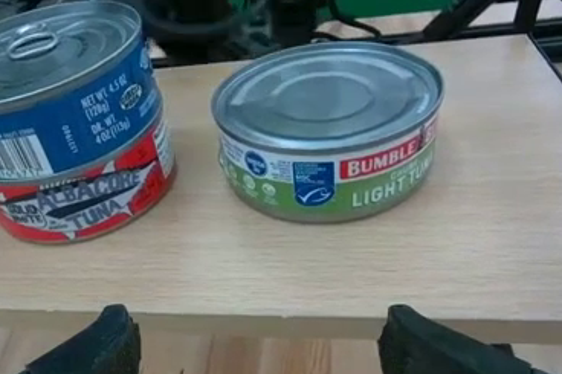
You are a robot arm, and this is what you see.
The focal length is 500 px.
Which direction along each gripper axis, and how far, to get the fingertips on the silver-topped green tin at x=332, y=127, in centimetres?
right: 3.0cm; up: 3.6cm; forward: 7.2cm
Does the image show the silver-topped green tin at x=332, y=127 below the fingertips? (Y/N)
N
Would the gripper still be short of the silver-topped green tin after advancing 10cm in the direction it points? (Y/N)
N
